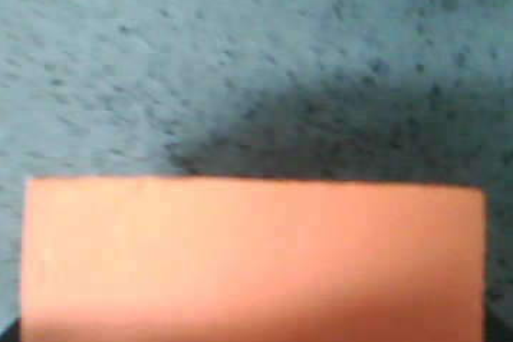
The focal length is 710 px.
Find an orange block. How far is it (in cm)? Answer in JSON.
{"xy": [237, 339], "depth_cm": 8.8}
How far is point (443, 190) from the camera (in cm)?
9.0
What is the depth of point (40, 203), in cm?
9.2
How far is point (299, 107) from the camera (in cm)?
17.2
